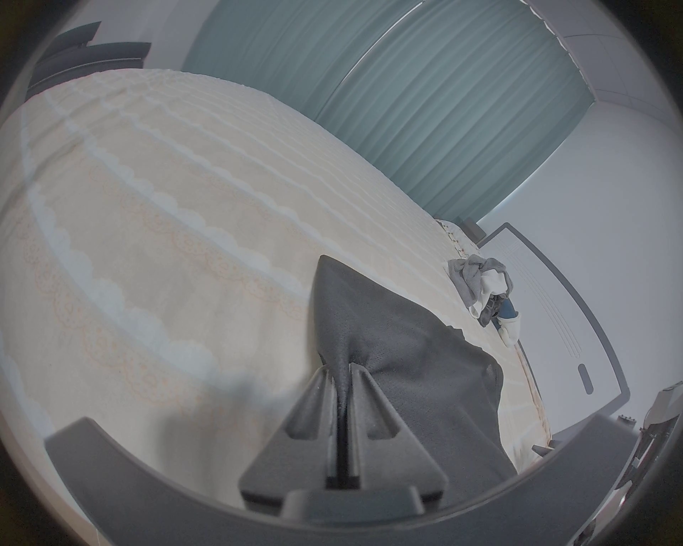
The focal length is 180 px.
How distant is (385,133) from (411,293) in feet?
4.917

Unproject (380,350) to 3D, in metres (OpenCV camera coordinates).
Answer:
(0.028, 0.054, 0.121)

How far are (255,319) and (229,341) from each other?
21 millimetres

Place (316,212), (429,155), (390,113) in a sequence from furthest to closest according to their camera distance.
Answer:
1. (429,155)
2. (390,113)
3. (316,212)

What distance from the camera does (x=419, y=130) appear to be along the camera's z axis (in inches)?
45.00

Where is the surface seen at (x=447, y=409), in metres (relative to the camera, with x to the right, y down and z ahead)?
(0.092, 0.118, 0.122)

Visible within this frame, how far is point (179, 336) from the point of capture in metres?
0.070

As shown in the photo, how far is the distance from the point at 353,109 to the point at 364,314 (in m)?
1.627

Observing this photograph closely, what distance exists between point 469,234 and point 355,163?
4.312ft

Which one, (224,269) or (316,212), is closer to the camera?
(224,269)

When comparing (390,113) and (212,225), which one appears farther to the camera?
(390,113)

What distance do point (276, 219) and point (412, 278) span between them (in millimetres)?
218

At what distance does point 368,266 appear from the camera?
21.9 cm

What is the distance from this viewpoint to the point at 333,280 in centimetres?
14.1

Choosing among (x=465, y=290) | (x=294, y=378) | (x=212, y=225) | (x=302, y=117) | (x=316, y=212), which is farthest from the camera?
(x=302, y=117)

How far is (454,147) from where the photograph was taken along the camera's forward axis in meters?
1.164

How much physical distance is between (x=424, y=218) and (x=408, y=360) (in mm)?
958

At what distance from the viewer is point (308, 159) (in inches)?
13.54

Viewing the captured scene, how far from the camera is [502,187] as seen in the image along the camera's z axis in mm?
1247

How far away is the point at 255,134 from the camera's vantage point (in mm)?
266

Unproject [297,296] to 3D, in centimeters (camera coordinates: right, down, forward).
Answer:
(-3.2, 1.7, 13.1)

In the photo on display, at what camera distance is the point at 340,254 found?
19.7cm

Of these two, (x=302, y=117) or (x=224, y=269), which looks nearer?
(x=224, y=269)
